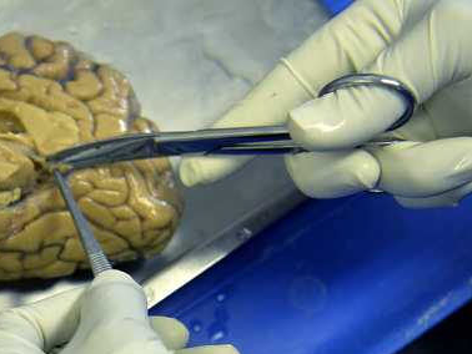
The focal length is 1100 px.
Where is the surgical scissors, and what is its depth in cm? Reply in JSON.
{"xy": [221, 136], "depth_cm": 42.1}
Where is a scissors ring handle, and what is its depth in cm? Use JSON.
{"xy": [380, 84], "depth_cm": 41.1}
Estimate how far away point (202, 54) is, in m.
0.58
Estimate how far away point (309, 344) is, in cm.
52.1
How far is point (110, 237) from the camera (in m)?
0.49
